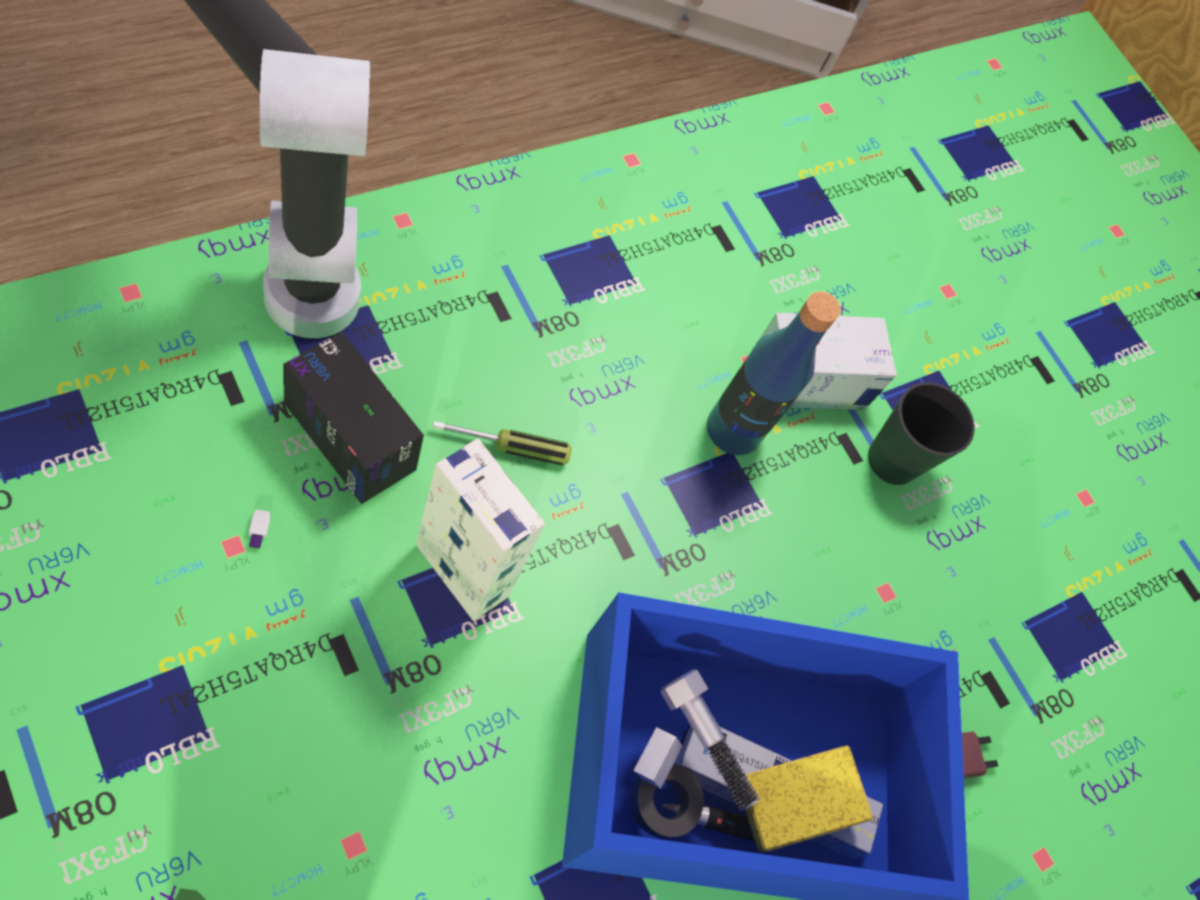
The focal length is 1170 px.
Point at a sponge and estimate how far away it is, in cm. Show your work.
Position in the image: (806, 799)
Edges: (746, 815), (860, 782)
Apparent span = sqrt((860 - 746)**2 + (815 - 782)**2) = 119 px
Physical span ~ 9.8 cm
Distance = focal length * physical span / apparent span = 1170 * 9.8 / 119 = 96.4 cm
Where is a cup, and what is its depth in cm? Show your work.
Position in the image: (928, 426)
Edges: (868, 459), (965, 402)
Apparent span = sqrt((965 - 868)**2 + (459 - 402)**2) = 113 px
Physical span ~ 11.1 cm
Distance = focal length * physical span / apparent span = 1170 * 11.1 / 113 = 114.9 cm
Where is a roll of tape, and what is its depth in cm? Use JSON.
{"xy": [685, 812], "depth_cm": 97.1}
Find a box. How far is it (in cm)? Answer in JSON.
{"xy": [477, 528], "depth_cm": 90.8}
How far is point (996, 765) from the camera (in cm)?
108.4
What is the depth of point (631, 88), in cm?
228.1
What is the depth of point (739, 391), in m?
1.098
